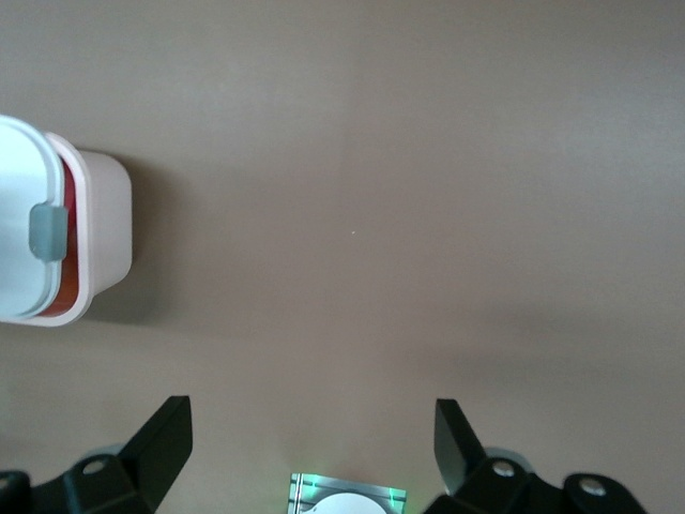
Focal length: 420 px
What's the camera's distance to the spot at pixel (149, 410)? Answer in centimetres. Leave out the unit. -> 68.5
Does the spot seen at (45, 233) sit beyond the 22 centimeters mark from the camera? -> Yep
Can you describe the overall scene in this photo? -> A robot's gripper is held over a plain, mostly empty greyish-beige surface. A pale container with a light blue lid is partly in view at the left edge, with something reddish showing beside the lid. At the bottom edge, between the dark fingers, is part of a clear or shiny object with greenish edges and a white rounded shape.
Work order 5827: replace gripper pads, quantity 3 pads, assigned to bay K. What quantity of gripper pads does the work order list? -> 3 pads
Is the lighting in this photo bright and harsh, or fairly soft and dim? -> The lighting is fairly soft and dim, with gentle shadows on the surface.
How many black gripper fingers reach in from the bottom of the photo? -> Two black gripper fingers reach in from the bottom.
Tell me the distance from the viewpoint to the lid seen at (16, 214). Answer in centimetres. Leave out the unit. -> 46.8
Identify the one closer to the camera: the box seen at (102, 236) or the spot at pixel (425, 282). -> box seen at (102, 236)
